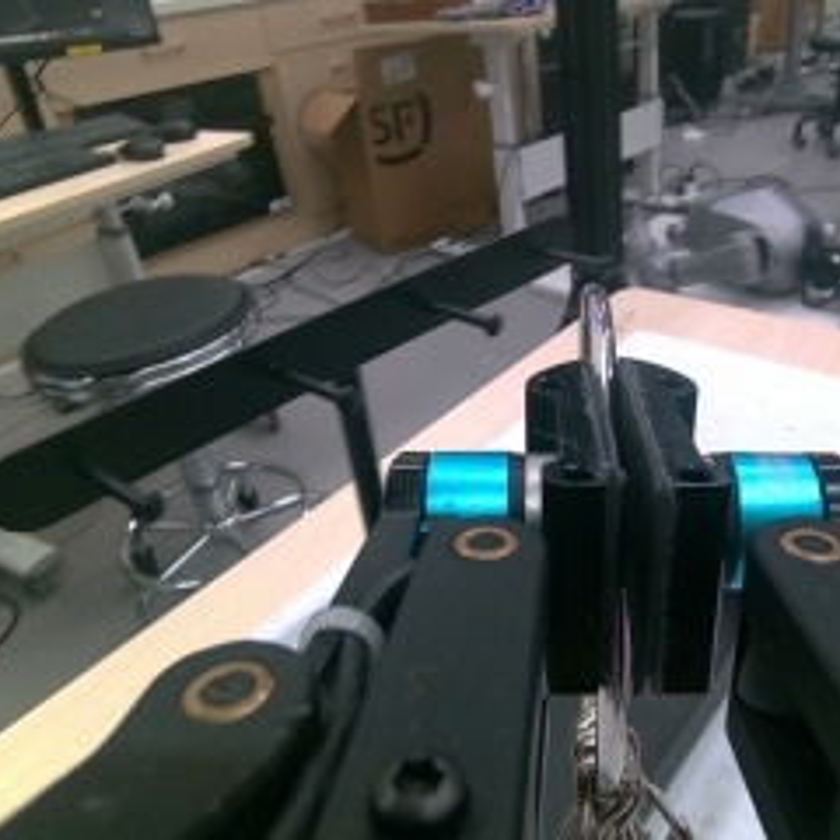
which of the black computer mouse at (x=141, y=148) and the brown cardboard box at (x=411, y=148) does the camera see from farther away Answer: Looks like the brown cardboard box.
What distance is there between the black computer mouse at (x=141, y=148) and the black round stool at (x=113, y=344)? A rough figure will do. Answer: My estimate is 537 mm.
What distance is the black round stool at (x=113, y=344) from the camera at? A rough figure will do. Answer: Estimated at 1000 mm.
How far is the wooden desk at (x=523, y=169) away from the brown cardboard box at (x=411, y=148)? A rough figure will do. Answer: 494 mm
